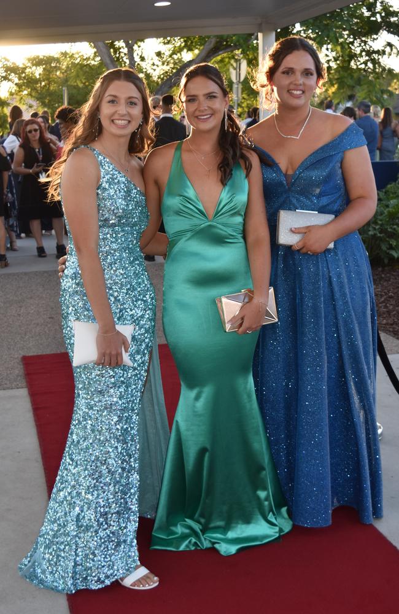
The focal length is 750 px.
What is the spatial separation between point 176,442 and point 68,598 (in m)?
0.81

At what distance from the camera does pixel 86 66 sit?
2616 cm

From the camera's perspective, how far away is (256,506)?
3.55 meters

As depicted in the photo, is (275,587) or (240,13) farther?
(240,13)

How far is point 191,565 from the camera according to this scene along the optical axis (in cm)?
333

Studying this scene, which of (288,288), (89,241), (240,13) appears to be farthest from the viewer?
(240,13)

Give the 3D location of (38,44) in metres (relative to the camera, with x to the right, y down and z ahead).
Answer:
(-2.12, -3.46, 9.88)

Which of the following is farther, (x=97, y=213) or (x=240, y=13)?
(x=240, y=13)

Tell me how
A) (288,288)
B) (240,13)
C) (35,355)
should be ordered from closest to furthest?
(288,288), (35,355), (240,13)

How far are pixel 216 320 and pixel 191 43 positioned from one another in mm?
20708

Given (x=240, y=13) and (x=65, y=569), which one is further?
(x=240, y=13)

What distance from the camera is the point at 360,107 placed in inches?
512

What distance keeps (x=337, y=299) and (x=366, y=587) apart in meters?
1.31

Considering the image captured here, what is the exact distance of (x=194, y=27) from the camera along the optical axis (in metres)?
9.59

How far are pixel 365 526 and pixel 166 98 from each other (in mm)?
8200

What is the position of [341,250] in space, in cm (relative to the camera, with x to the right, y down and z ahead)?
(70, -28, 367)

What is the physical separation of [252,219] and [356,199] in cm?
58

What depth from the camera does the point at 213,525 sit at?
3.54 meters

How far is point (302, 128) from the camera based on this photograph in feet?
11.9

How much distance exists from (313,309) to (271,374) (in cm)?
40

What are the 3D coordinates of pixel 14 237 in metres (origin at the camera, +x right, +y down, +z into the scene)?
(-3.09, -1.16, 12.52)

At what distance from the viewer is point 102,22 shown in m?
9.22

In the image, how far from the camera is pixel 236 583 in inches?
126
